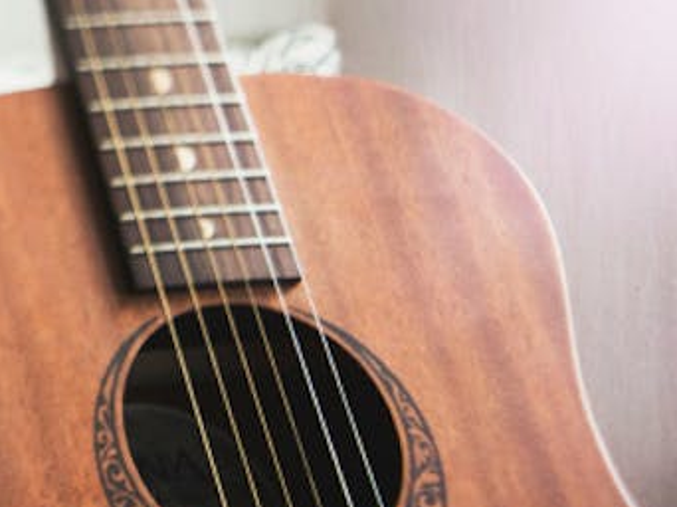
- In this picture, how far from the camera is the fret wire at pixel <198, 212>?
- Around 65.7 centimeters
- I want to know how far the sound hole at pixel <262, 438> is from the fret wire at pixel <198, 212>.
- Around 10.3 centimeters
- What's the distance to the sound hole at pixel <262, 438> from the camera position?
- Around 72.1 centimeters
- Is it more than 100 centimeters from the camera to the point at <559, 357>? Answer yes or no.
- No
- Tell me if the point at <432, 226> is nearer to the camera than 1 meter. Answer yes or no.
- Yes
